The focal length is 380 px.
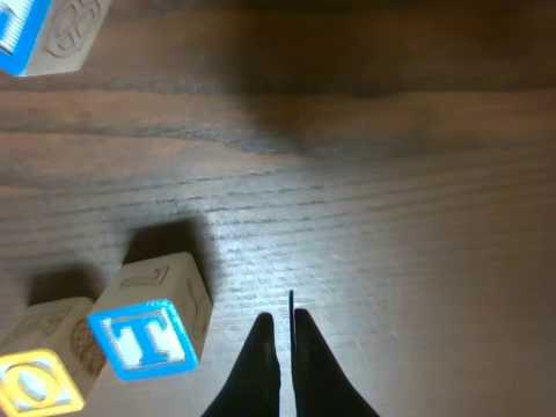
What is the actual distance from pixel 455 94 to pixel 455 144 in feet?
0.06

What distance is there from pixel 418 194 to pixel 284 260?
0.06 meters

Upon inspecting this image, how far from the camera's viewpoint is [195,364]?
0.13 m

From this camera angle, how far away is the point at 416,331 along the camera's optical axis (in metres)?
0.16

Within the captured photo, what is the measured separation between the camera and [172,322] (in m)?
0.12

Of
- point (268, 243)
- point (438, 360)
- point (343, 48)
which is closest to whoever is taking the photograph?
point (343, 48)

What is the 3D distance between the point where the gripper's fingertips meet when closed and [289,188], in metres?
0.06

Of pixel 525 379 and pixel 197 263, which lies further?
pixel 525 379

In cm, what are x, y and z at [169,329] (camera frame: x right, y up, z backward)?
(-3.5, -4.0, -12.3)

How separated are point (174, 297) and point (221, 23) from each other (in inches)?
3.45

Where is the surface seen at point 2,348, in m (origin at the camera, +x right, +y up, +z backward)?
(-0.098, -0.050, -0.132)

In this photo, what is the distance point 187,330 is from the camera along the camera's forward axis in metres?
0.12

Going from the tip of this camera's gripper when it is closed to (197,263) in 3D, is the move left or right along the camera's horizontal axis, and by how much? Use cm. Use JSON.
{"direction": "left", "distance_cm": 3.0}

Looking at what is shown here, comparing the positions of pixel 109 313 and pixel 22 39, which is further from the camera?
pixel 109 313

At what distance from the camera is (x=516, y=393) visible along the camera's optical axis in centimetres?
17.3

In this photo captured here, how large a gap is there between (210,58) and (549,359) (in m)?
0.19

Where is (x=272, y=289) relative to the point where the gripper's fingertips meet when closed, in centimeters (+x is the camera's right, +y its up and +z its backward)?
(-0.1, 0.2, -5.7)

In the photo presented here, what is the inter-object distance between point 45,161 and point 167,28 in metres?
0.06

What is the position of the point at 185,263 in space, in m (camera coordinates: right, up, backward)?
(-0.034, -0.020, -0.139)

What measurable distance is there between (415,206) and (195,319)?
89 mm

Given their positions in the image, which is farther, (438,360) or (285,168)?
(438,360)

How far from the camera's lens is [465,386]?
17.2cm

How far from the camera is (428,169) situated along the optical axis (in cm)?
13.3

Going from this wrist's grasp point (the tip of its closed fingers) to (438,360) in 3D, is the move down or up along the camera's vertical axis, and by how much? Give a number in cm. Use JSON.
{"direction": "down", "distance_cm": 3.3}

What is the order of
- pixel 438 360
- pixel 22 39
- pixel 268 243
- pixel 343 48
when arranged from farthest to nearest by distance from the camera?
pixel 438 360 > pixel 268 243 > pixel 343 48 > pixel 22 39

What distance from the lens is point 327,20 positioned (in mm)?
114

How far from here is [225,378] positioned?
17.0 cm
